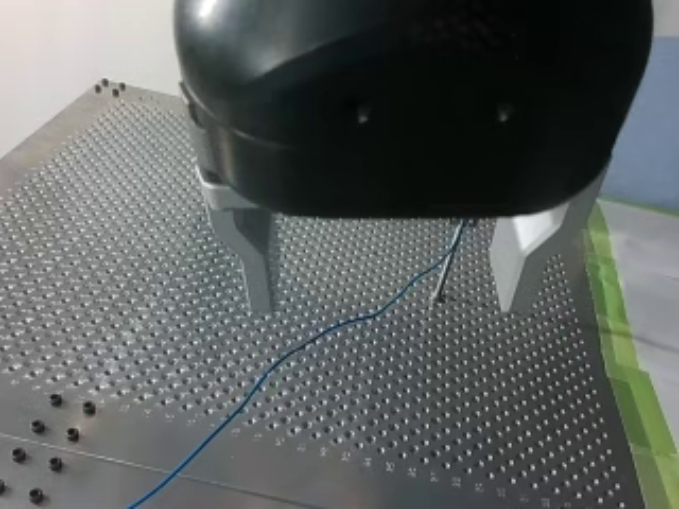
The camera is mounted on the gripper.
distance from camera to the plate seen at (39, 276)? Tell me briefly.
Depth: 27 inches.
Say which is nearer to the lens: the surface at (334, 283) or the surface at (83, 83). Tell me briefly.
Should be the surface at (334, 283).
The plate seen at (39, 276) and the surface at (83, 83): distance? Tell me briefly.
44 inches
Could you work out the distance between the thin post seen at (440, 287) and the surface at (170, 463)? Tell me briefly.
About 15 inches.
Which lies at the greater depth: the thin post seen at (440, 287) or the surface at (30, 289)? Tell me briefly.
It's the thin post seen at (440, 287).
In this picture, how far from the camera is the surface at (618, 297)? Tell me briefly.
Depth: 33 inches.
Tell me how far into the scene the surface at (117, 104) sits, measured from the camera. Tell me briefly.
Somewhere near 41 inches.
